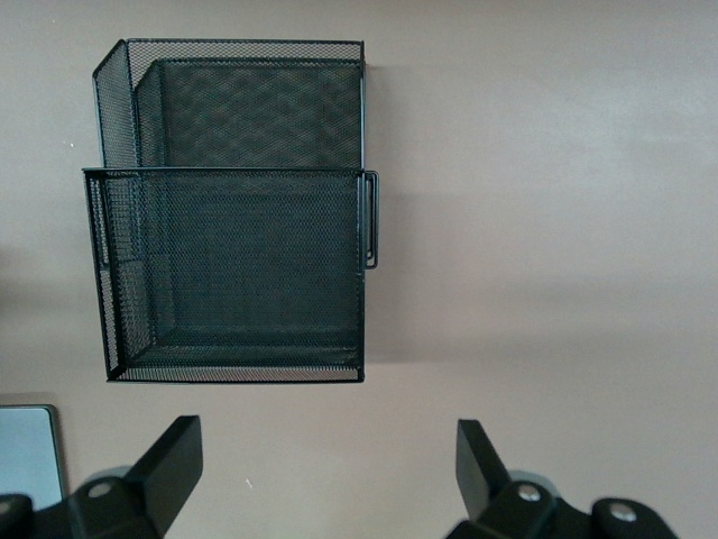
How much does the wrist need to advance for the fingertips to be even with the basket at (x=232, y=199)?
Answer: 37 cm
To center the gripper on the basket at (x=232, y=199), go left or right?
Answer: left
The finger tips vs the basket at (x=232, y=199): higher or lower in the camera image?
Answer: lower
